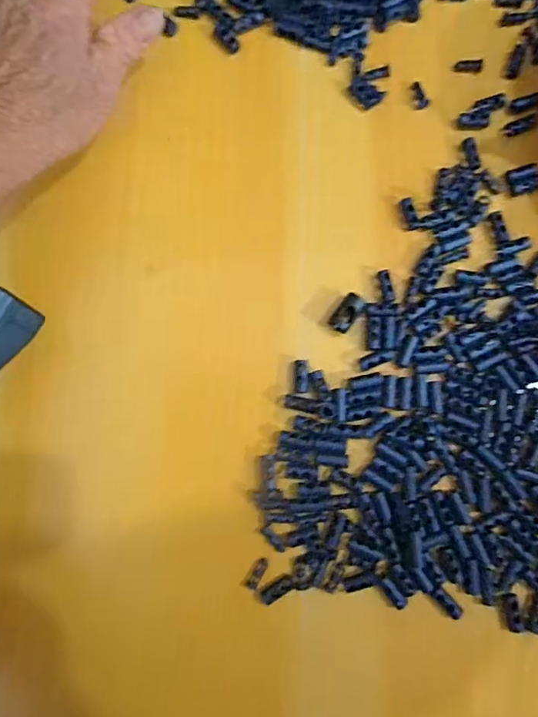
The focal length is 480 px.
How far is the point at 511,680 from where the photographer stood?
0.250 m

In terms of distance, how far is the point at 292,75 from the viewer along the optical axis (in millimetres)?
300

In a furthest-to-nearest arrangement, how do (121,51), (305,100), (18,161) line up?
(305,100)
(121,51)
(18,161)

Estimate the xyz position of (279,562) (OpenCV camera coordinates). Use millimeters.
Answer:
(6, 110, 258)

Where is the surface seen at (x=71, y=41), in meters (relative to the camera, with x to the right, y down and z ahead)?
(-0.099, -0.159, 0.251)

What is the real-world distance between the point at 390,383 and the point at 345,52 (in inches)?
8.03

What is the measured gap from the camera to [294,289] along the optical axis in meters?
0.281

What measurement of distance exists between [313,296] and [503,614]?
200mm

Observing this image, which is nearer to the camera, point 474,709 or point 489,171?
point 474,709

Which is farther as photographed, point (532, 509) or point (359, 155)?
point (359, 155)

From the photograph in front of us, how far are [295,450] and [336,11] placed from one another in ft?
0.869

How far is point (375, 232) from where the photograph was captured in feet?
0.943

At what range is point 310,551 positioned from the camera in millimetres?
258

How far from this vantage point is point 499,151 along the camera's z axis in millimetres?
291

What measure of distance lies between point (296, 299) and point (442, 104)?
5.98 inches

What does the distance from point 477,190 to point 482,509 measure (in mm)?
182

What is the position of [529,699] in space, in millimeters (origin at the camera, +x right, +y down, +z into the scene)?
(138, 180, 248)

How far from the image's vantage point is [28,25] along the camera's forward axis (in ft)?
0.802

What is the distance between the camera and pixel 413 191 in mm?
290

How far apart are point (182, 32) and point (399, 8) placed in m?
0.133

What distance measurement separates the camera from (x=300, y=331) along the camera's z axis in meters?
0.275

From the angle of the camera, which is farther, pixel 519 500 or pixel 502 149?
pixel 502 149

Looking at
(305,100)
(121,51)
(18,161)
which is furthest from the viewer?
(305,100)
